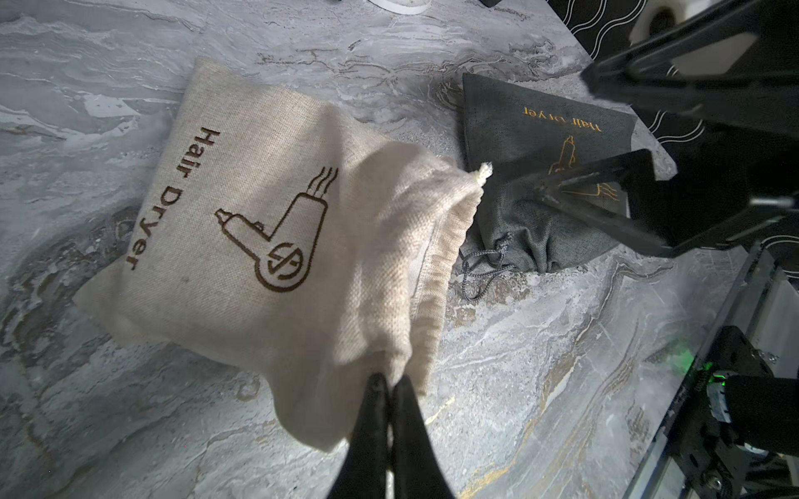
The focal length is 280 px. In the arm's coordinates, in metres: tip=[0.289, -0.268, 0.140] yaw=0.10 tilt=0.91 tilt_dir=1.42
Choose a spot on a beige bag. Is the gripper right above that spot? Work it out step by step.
Beige bag: pixel (284, 267)
Spot straight below the gripper: (341, 378)
Error right in the image: about -0.047 m
Error up in the image: about 0.057 m
Image right, in the arm's axes = (cos(yaw), sin(yaw)) = (cos(0.10), sin(0.10)) = (0.995, 0.100)
Image up, in the arm's axes = (-sin(yaw), cos(yaw)) = (-0.100, 0.995)
Move = error right * image right + error up * image up = -0.047 * (0.995, 0.100) + 0.057 * (-0.100, 0.995) = (-0.052, 0.052) m
Goal = tip + move = (0.289, -0.268) + (-0.052, 0.052) = (0.237, -0.216) m
Distance to move = sqrt((-0.052)^2 + 0.052^2) = 0.074 m
Lined up (within 0.02 m)? 0.074 >= 0.02, so no
